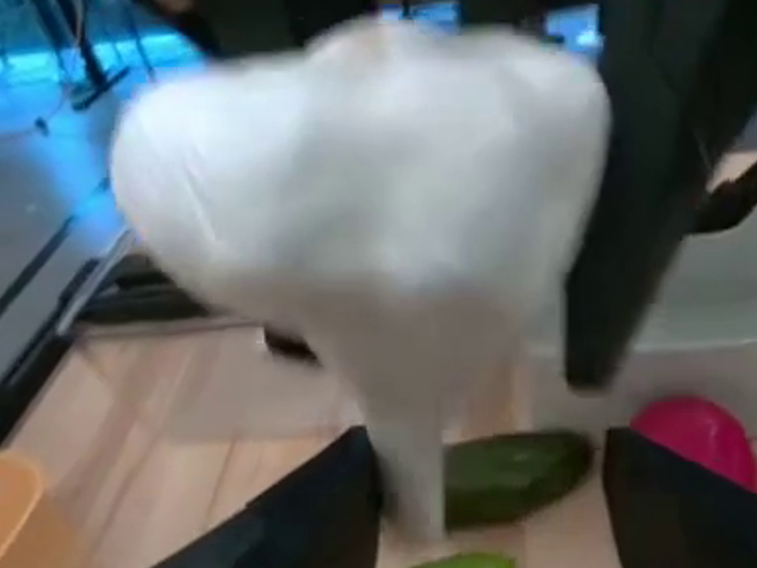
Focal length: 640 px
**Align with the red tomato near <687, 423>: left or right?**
Right, no doubt.

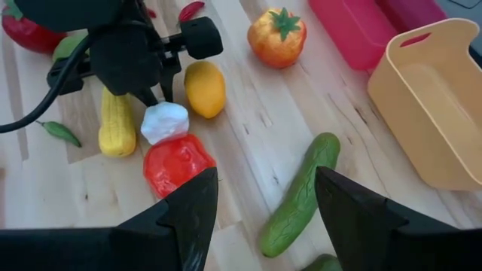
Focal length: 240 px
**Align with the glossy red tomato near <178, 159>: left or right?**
Left, no doubt.

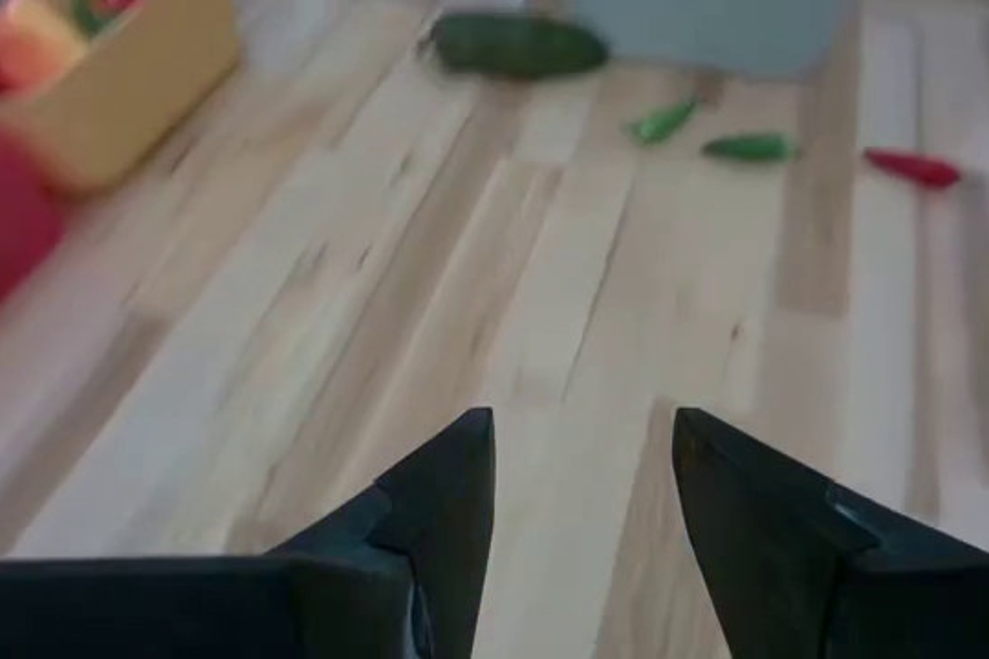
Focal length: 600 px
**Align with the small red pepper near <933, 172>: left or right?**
Right, no doubt.

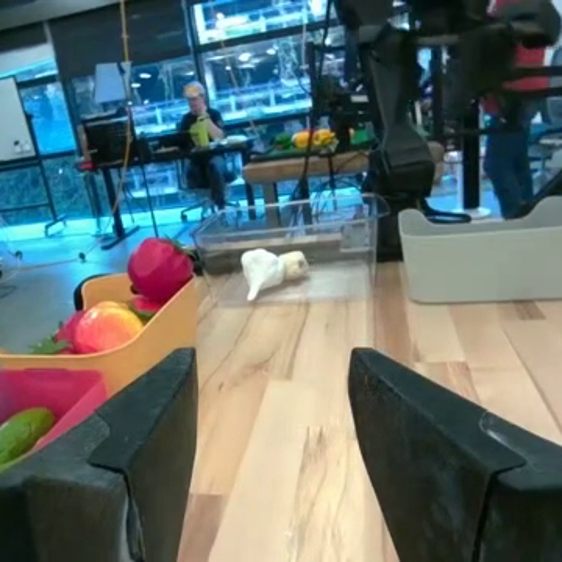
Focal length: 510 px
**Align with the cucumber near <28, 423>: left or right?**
Left, no doubt.

